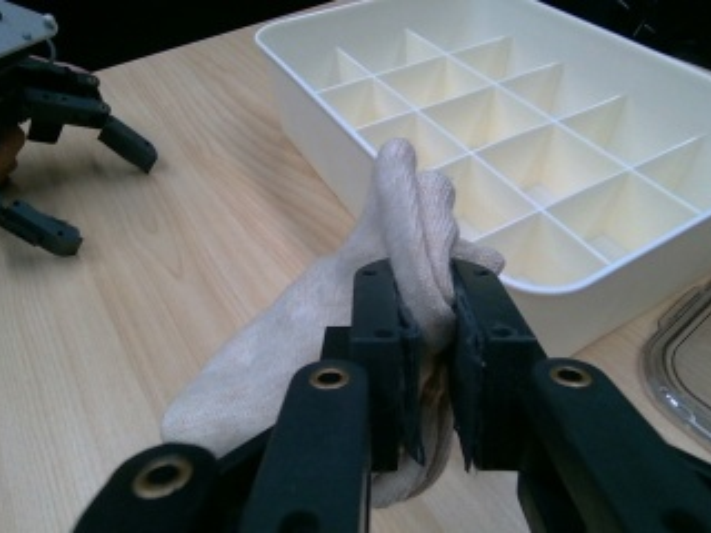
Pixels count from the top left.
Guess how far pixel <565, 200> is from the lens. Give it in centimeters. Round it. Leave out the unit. 24
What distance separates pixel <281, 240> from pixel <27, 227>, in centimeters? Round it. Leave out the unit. 14
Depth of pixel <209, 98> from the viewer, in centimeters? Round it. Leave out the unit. 44
